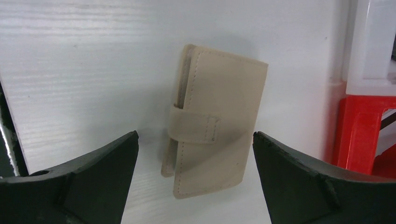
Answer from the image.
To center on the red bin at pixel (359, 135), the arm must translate right.
